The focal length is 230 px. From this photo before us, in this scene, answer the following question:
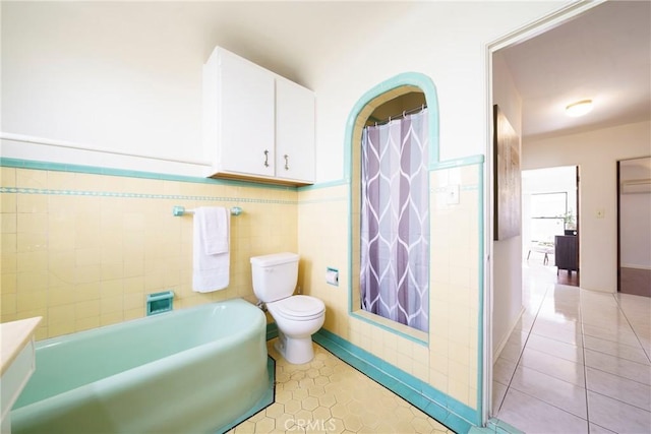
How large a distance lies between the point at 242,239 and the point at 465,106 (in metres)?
1.87

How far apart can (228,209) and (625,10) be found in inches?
116

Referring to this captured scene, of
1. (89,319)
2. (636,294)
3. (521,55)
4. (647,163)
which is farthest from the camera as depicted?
(647,163)

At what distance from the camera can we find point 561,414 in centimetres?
132

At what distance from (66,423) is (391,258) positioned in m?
1.82

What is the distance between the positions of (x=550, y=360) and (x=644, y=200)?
5200 mm

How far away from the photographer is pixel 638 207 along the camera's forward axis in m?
4.45

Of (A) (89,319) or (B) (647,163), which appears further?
(B) (647,163)

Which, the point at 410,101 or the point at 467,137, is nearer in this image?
the point at 467,137

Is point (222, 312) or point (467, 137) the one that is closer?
point (467, 137)

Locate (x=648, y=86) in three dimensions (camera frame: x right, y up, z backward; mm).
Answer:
(3146, 1268, -2262)

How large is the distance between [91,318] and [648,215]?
8004mm

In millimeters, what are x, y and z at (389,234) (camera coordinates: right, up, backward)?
(510, -139, -1862)

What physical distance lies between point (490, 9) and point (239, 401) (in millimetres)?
2508

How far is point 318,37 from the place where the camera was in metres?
1.68

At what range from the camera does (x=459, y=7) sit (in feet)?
4.30

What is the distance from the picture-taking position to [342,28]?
160 centimetres

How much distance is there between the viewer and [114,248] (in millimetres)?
1510

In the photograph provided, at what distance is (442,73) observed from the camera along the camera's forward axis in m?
1.38

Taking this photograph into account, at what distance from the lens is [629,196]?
4559 millimetres

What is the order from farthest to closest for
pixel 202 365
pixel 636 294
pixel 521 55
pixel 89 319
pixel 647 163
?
pixel 647 163, pixel 636 294, pixel 521 55, pixel 89 319, pixel 202 365

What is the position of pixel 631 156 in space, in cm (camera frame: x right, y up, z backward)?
(407, 81, -309)

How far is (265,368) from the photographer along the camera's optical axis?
4.91 ft
